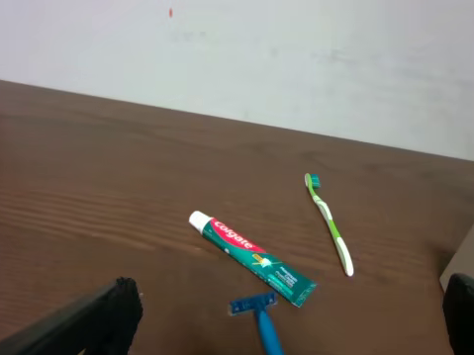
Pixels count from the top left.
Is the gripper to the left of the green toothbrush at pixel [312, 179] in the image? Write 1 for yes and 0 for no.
1

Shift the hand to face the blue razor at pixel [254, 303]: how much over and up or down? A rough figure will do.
26 millimetres left, 149 millimetres down

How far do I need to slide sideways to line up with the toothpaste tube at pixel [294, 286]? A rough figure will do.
9 millimetres right

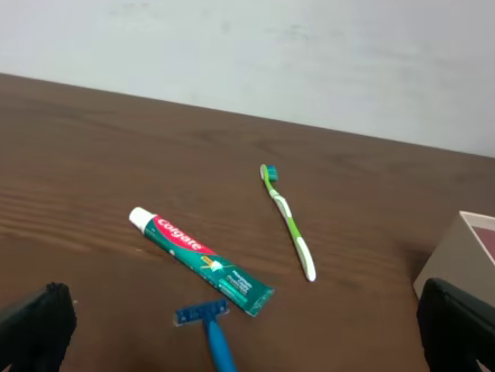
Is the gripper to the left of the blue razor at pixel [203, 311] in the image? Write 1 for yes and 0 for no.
0

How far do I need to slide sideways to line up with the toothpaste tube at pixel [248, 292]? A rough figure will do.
9 millimetres right

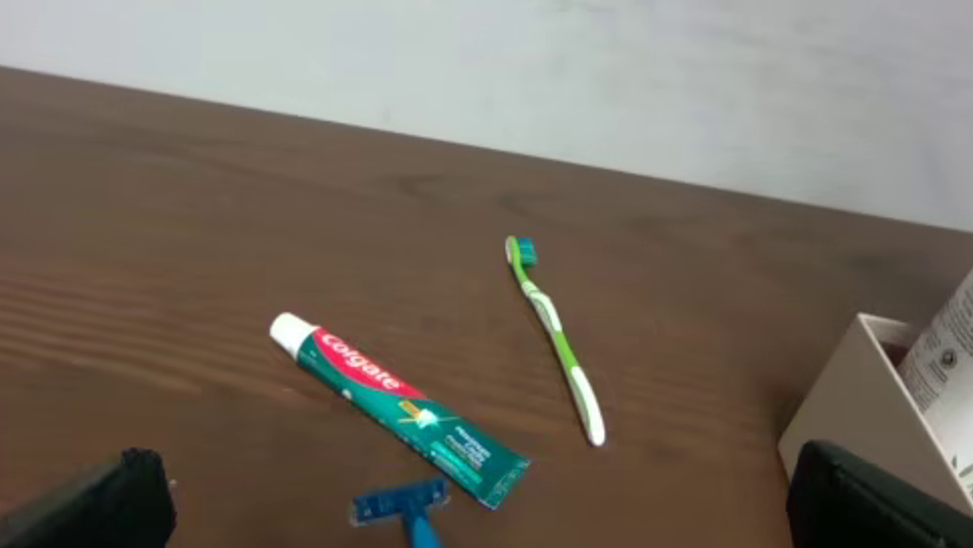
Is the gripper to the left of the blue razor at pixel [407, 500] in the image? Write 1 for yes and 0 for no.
0

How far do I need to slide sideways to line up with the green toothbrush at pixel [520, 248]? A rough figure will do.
38 millimetres right

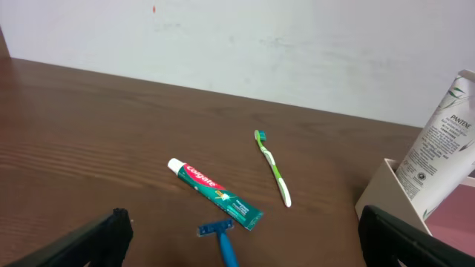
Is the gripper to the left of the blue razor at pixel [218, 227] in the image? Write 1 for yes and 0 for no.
0

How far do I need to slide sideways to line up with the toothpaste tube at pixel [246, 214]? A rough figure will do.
9 millimetres right

